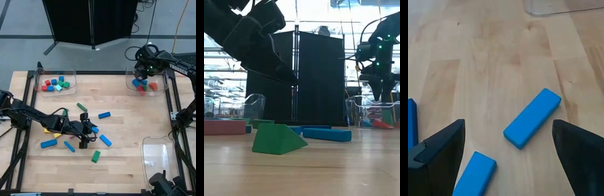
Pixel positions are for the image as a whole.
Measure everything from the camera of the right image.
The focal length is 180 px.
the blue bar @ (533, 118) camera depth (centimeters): 19.6
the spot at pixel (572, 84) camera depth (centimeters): 23.5
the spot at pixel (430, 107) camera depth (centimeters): 22.7
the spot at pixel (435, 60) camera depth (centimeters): 27.6
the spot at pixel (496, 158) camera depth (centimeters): 18.7
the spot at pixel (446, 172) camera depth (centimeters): 7.4
